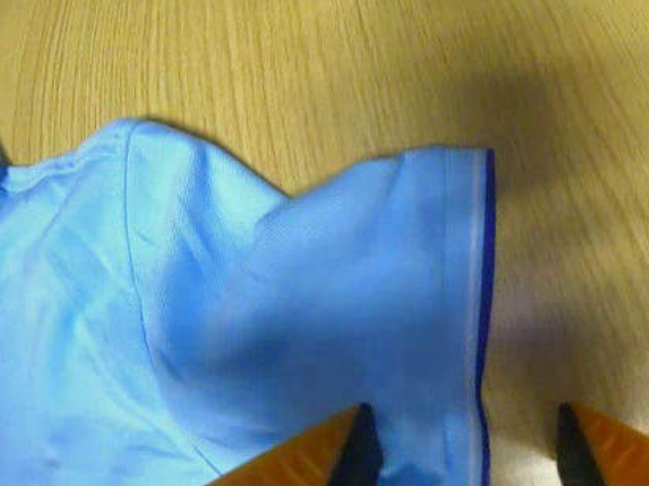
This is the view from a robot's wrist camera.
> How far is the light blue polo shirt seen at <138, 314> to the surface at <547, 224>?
About 13.5 cm.
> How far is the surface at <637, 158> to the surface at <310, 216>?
About 10.1 cm.
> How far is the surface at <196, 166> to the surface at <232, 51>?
About 4.9 cm.
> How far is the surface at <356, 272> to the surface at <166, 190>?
About 7.2 cm.
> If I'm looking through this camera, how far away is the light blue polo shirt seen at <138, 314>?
About 16.4 cm.
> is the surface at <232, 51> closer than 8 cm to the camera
No.
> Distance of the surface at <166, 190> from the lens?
About 16.5 cm.
